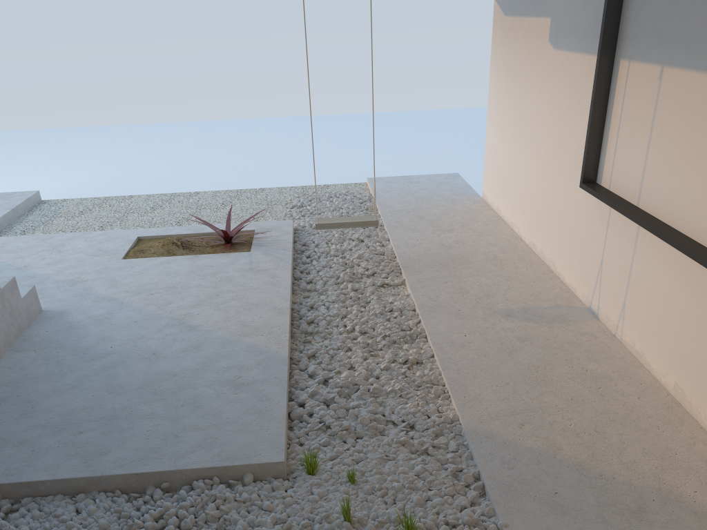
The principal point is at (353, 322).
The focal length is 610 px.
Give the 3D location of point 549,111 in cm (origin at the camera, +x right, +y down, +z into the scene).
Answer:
(139, -150, 432)

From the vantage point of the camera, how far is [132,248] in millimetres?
5106

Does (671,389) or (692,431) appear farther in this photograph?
(671,389)

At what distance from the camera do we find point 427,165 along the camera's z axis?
1045 centimetres

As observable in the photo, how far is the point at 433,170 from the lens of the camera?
10128mm

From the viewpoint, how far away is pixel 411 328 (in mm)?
3862

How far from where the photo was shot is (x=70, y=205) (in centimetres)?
667

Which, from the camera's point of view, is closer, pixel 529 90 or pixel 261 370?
pixel 261 370

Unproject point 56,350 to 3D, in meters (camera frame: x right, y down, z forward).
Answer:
(-1.72, 0.16, 3.54)

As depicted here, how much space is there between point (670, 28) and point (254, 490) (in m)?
2.79

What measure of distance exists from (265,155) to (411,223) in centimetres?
690

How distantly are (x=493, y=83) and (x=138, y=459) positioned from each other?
4.62 metres

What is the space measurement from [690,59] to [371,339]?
2156mm

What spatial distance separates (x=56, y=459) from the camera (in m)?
2.67

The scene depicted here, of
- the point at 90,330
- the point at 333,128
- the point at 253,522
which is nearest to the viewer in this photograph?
the point at 253,522

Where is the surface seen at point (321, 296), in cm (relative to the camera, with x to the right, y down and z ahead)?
(-22, -18, 427)

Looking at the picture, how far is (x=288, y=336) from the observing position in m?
3.60

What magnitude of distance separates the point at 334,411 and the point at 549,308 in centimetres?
169

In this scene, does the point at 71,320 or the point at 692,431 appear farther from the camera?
the point at 71,320

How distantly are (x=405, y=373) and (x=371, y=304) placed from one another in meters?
0.87

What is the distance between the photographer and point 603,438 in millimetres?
2752

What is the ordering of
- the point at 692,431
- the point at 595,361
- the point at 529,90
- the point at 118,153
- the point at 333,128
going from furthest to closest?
1. the point at 333,128
2. the point at 118,153
3. the point at 529,90
4. the point at 595,361
5. the point at 692,431

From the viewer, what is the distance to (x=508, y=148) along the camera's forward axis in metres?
5.28
